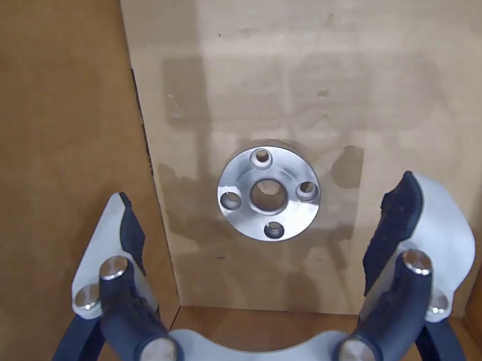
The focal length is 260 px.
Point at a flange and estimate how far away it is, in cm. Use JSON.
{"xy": [244, 181], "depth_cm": 14.3}
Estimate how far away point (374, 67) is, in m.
0.132
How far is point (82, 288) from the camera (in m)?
0.081
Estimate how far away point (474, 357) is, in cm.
15.6
